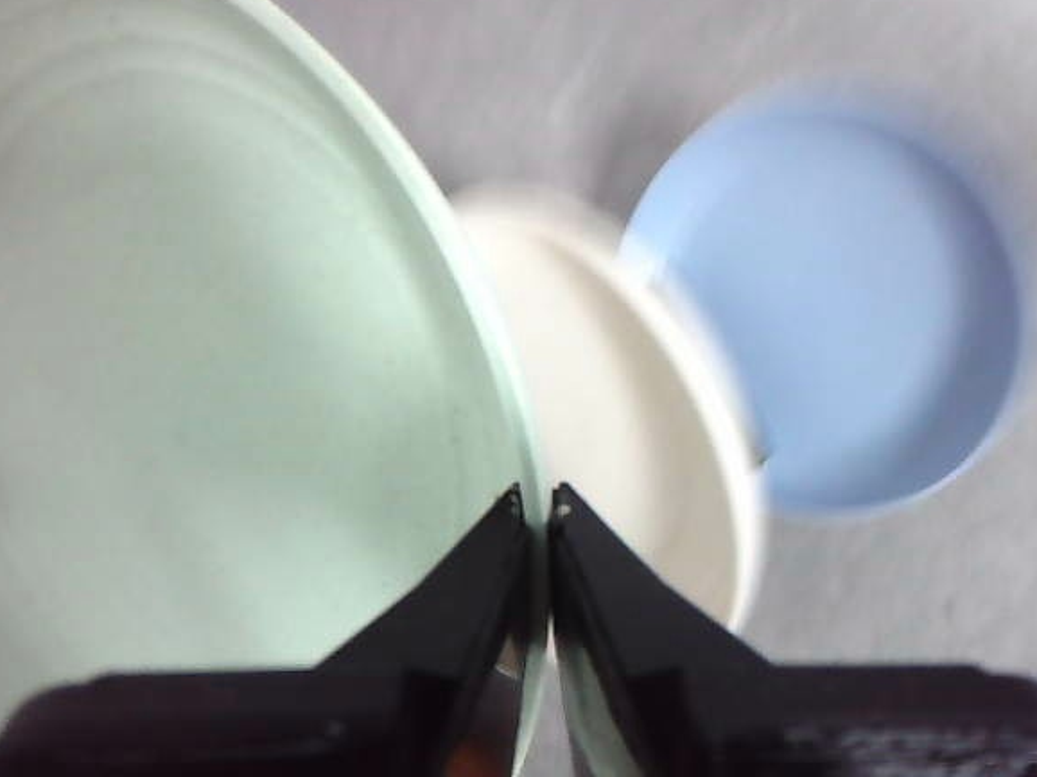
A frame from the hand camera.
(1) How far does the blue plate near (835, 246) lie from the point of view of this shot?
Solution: 15.3 in
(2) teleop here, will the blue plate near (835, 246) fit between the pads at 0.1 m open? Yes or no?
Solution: no
